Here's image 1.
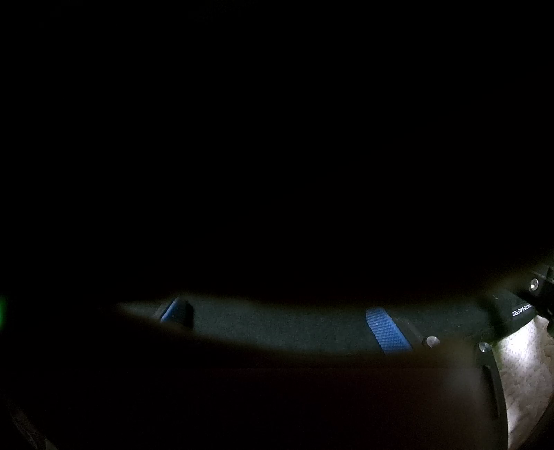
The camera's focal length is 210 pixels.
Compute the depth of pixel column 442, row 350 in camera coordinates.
Approximately 2.1 inches
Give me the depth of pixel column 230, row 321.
Approximately 3.9 inches
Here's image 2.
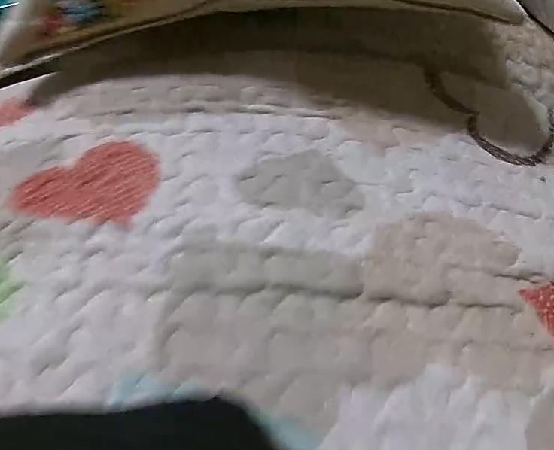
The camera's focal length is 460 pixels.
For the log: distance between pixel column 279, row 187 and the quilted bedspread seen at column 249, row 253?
Approximately 2.1 inches
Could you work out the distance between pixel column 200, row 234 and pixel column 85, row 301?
Approximately 2.7 inches
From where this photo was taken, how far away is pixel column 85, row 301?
Approximately 8.3 inches
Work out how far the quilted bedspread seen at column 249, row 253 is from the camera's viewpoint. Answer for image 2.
Approximately 9.3 inches
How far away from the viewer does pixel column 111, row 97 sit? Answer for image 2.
Approximately 12.5 inches
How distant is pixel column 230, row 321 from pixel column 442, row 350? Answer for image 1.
Approximately 3.9 inches
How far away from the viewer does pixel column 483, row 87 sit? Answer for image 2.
Approximately 13.8 inches
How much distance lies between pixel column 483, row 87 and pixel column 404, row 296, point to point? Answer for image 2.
Approximately 9.0 inches
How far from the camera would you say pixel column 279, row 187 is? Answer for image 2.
Approximately 10.7 inches
